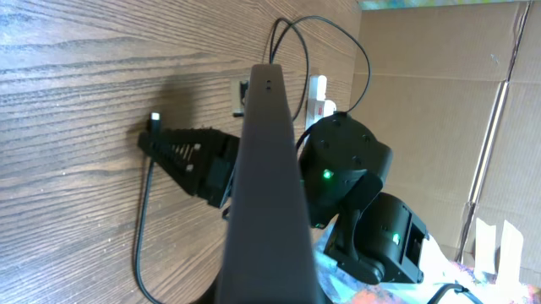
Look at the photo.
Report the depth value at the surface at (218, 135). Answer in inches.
10.2

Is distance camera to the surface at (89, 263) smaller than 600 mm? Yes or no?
yes

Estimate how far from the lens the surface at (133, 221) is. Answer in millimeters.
305

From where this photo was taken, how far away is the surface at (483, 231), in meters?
0.872

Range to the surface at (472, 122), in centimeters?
84.0

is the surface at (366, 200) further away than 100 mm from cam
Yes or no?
yes

